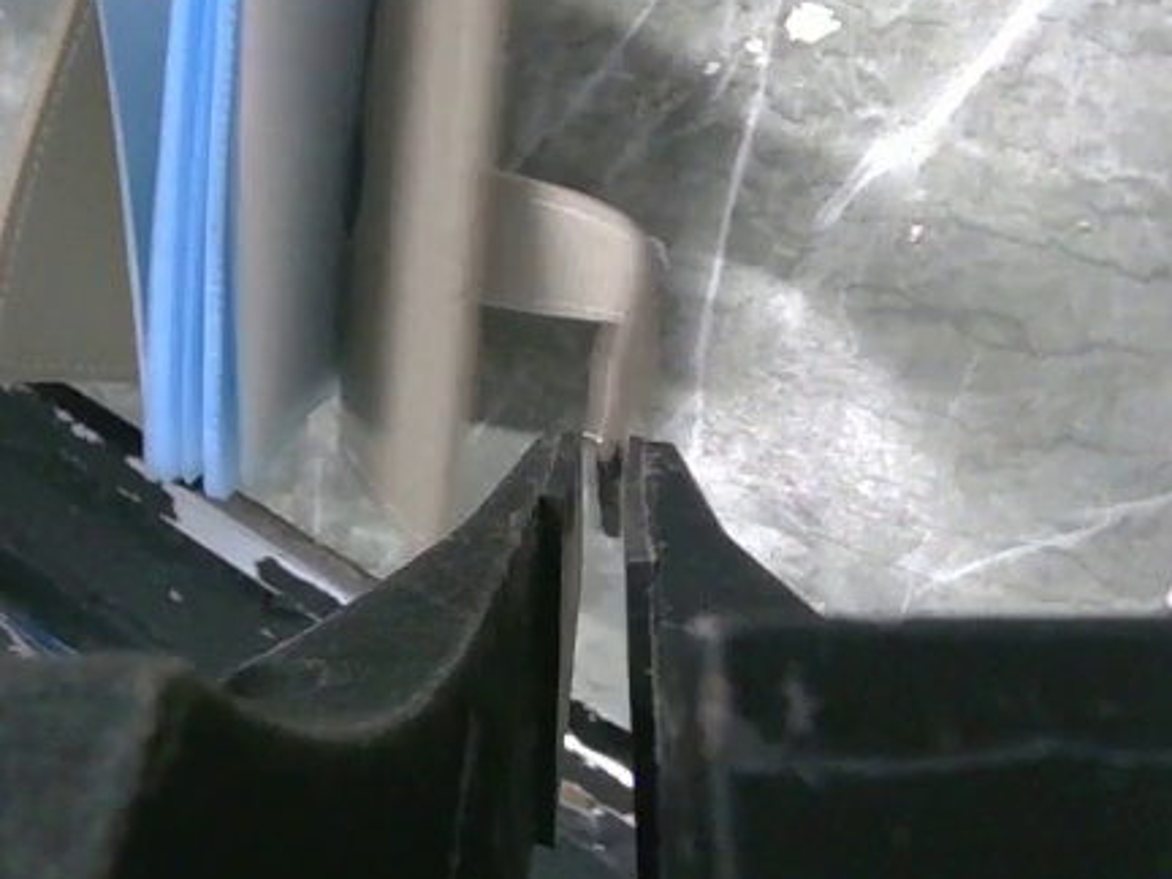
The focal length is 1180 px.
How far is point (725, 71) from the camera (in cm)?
20.0
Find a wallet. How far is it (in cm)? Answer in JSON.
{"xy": [259, 237], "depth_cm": 17.0}
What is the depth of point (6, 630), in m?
0.306
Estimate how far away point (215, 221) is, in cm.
16.5
